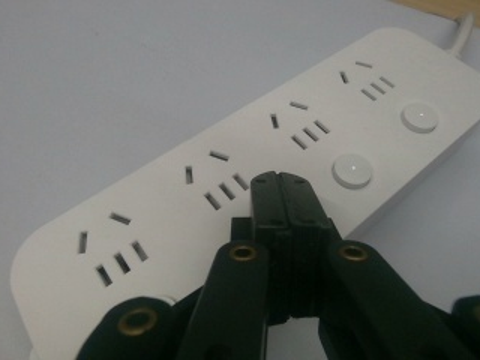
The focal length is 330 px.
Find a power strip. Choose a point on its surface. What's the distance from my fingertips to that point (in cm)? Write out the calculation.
Where the fingertips would meet: pixel (266, 205), depth: about 11.2 cm
Power strip: pixel (359, 123), depth: about 13.7 cm
Ahead = object depth - fingertip depth = 13.7 - 11.2 = 2.5 cm
Right of the fingertips: about 4.1 cm
Down from the fingertips: about -3.2 cm
Distance = sqrt(ahead^2 + right^2 + down^2) = sqrt(2.5^2 + 4.1^2 + (-3.2)^2) = 5.8 cm
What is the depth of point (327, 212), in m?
0.117
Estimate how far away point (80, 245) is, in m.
0.108
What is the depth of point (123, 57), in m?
0.203
